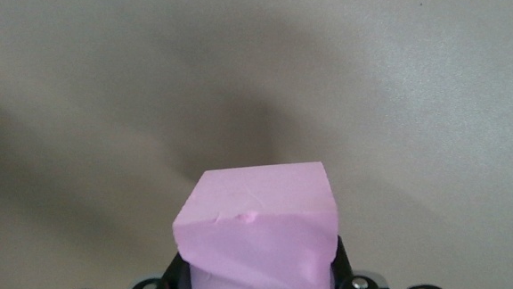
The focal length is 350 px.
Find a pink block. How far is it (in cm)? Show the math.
Location: (256, 228)
Endpoints: (178, 249), (335, 249)
Size in the image = 335 - 178 = 157 px
True size ≈ 5.7 cm
Distance = focal length · true size / size in the image = 350 · 5.7 / 157 = 12.7 cm
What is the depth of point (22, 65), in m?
0.27
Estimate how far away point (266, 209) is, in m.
0.12
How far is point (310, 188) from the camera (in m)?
0.14
